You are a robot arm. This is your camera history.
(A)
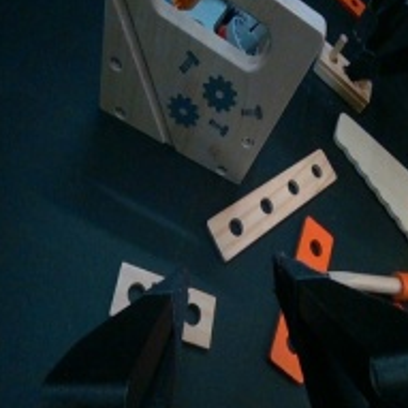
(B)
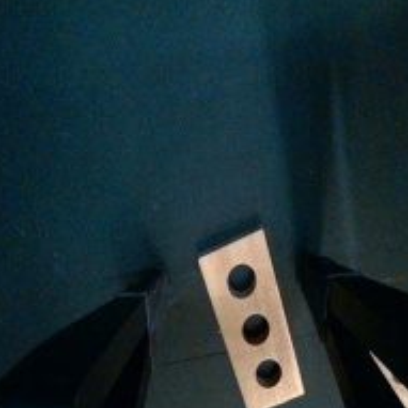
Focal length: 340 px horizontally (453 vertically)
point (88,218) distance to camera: 14.1 centimeters
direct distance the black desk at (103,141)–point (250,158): 5.7 centimeters
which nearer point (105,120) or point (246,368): point (105,120)
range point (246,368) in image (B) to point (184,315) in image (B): 3.4 centimeters
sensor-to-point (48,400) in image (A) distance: 7.0 centimeters
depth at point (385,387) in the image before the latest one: 6.7 centimeters
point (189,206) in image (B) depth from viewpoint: 13.7 centimeters
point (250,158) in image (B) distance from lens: 13.0 centimeters
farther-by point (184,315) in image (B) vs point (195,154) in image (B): 2.0 centimeters
